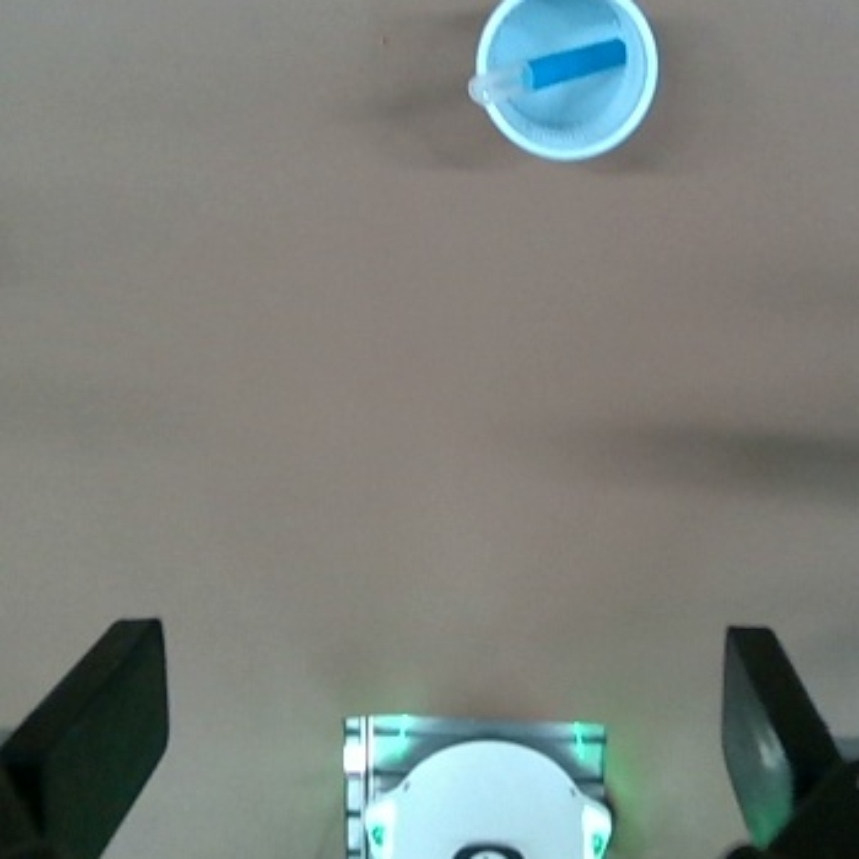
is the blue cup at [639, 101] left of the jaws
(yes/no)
No
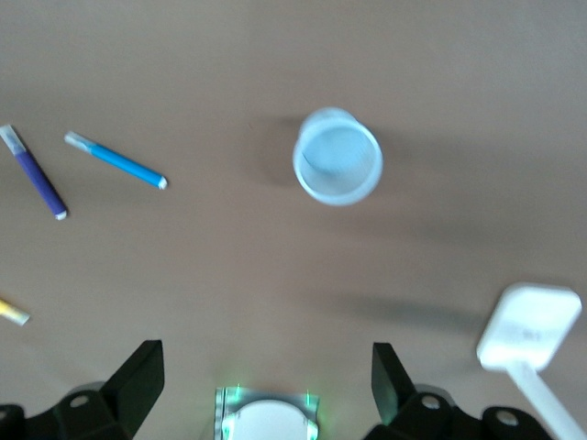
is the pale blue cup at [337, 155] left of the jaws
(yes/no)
No
